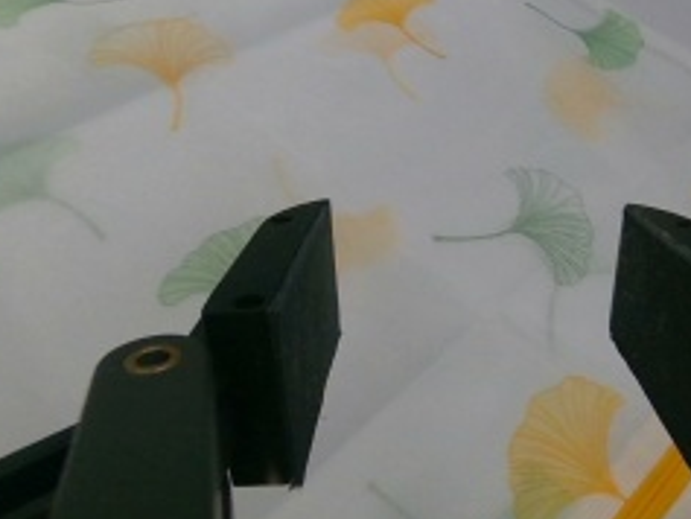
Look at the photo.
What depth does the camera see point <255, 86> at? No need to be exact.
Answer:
28 cm
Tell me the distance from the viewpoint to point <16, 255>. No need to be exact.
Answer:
22 cm
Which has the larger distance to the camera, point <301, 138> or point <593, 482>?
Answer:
point <301, 138>
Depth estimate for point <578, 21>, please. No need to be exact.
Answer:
31 cm
